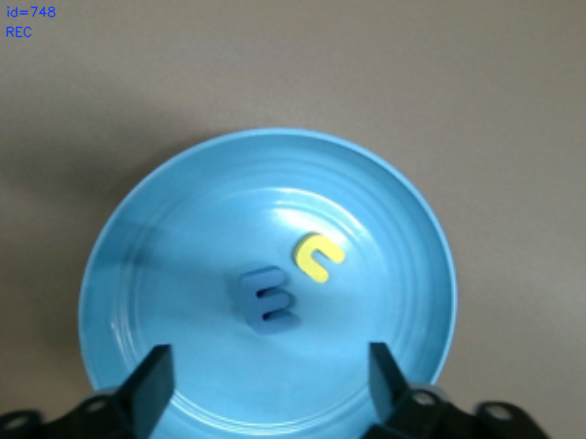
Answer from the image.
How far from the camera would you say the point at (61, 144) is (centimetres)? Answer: 17.8 centimeters
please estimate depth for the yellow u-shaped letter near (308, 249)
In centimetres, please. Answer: 19.3 centimeters
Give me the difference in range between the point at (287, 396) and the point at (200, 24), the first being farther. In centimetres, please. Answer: 3.3 centimeters
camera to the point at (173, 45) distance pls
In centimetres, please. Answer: 17.9 centimeters
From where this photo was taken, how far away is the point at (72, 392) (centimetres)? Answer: 19.8 centimeters
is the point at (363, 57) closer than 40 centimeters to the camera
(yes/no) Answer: yes
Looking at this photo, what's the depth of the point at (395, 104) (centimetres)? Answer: 20.1 centimeters
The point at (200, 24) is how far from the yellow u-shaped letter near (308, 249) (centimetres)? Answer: 12.9 centimeters
